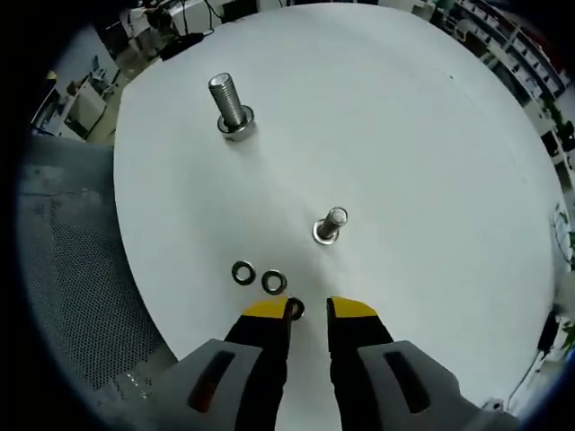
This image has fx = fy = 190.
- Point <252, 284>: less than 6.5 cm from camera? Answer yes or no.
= no
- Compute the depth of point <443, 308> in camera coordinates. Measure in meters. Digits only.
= 0.128
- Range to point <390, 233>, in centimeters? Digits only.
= 14.5
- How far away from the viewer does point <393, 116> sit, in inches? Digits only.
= 6.9
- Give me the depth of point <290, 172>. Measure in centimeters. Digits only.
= 15.8
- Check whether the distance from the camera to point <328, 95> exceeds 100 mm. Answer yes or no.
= yes
